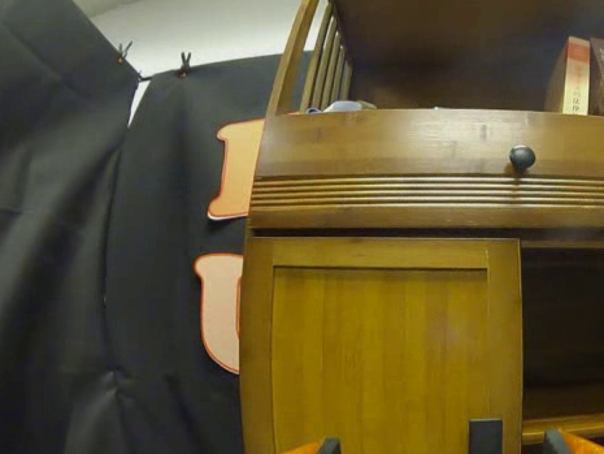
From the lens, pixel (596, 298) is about 0.577 metres away.
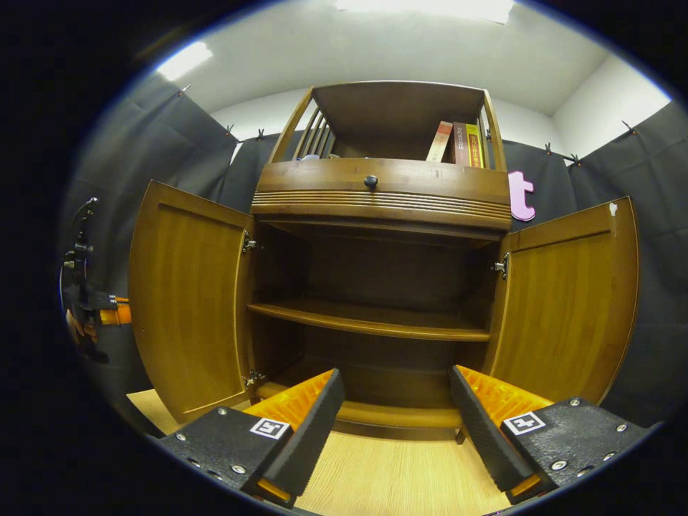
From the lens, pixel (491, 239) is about 0.378 metres away.
